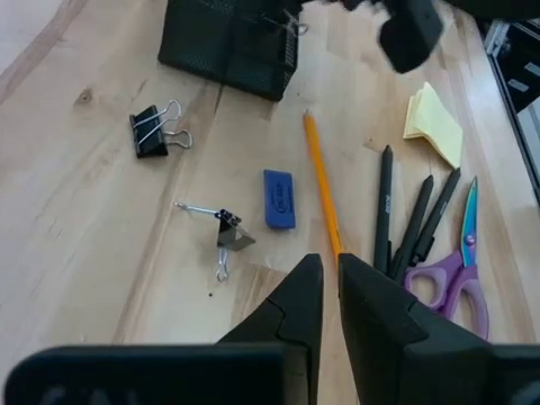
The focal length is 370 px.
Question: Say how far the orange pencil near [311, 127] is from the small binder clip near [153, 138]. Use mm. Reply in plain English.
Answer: distance from the orange pencil near [311, 127] to the small binder clip near [153, 138] is roughly 135 millimetres

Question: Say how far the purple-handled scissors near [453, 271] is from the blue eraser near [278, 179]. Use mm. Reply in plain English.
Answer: distance from the purple-handled scissors near [453, 271] to the blue eraser near [278, 179] is roughly 159 millimetres

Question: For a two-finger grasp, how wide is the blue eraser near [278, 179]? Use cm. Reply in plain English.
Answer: The breadth of the blue eraser near [278, 179] is about 2.1 centimetres.

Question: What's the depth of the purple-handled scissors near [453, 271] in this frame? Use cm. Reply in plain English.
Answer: Seen from the camera, the purple-handled scissors near [453, 271] lies at a depth of 29.2 centimetres.

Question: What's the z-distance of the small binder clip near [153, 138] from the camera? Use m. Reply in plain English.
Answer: The small binder clip near [153, 138] sits 0.240 metres from the camera.

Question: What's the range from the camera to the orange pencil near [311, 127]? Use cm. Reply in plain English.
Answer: The orange pencil near [311, 127] has a depth from the camera of 31.8 centimetres.

